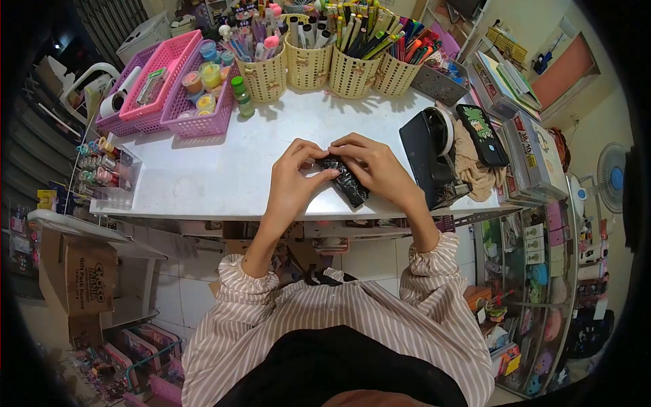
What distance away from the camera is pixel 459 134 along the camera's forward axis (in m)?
0.327

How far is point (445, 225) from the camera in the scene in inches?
31.60

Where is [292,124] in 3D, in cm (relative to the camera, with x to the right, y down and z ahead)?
(-4.9, -12.9, 34.4)

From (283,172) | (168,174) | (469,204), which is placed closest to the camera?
(283,172)

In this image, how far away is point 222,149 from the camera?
0.324 metres

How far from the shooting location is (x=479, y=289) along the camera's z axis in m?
1.333

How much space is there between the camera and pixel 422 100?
388 millimetres

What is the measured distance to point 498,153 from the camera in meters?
0.301

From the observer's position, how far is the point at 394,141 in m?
0.351

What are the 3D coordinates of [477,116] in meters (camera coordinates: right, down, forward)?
(0.348, -0.184, 0.341)

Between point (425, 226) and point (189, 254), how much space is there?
943mm

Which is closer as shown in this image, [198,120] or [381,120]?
[198,120]

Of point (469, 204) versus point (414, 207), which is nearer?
point (414, 207)

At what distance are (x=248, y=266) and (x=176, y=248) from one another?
639mm

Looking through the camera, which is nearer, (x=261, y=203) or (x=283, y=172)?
(x=283, y=172)

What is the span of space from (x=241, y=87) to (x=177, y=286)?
1.464 metres

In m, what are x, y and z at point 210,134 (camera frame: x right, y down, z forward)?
(-0.193, -0.113, 0.317)

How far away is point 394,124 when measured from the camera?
1.178 feet

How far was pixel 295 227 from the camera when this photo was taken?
63.9 centimetres

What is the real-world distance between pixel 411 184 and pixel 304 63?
25.8 cm

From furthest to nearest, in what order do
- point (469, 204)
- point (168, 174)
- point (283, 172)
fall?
point (469, 204), point (168, 174), point (283, 172)

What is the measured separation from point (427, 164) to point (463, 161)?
0.352 feet

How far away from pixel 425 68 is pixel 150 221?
94.1cm
